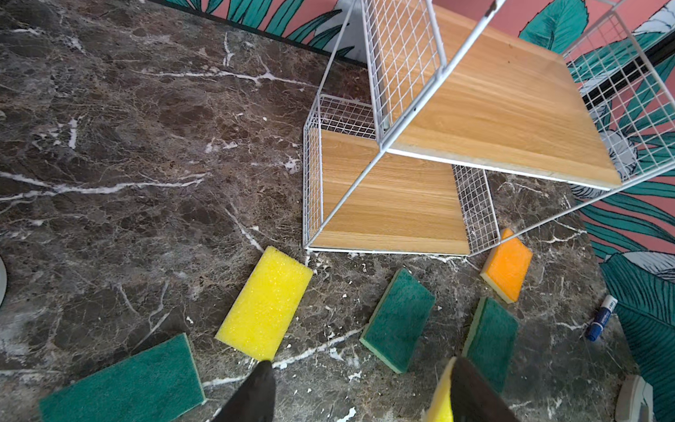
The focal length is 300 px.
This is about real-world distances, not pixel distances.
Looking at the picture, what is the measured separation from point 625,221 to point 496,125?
67.1 centimetres

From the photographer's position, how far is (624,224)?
0.672 meters

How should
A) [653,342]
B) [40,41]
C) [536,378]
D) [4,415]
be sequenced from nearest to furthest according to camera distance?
[4,415] < [40,41] < [536,378] < [653,342]

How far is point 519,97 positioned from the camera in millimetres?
312

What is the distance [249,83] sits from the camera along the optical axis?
511 mm

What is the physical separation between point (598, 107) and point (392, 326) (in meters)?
0.808

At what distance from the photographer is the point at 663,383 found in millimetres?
587

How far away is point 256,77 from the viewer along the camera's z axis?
519mm

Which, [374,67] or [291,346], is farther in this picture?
[291,346]

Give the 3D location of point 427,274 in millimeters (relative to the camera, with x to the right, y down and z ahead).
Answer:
(149, 96, 492)

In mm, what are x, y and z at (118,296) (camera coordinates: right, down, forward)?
(-236, 87, 351)

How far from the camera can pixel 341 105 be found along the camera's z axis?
56.4 centimetres

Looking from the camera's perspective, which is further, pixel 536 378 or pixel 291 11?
pixel 291 11

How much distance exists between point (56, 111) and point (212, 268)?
26.5cm

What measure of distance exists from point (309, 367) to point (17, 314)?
0.296 meters

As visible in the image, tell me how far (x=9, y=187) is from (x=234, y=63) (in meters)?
0.318

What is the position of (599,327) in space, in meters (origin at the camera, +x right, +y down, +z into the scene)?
(0.512, 0.211, 0.557)

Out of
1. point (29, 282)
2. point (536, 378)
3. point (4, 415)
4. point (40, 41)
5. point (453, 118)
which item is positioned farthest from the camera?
point (536, 378)

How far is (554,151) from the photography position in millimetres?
292

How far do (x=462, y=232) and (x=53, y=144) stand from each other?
0.593m

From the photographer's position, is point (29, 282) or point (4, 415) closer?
point (4, 415)

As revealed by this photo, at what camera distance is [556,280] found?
58.9 cm

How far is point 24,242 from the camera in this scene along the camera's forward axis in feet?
1.126
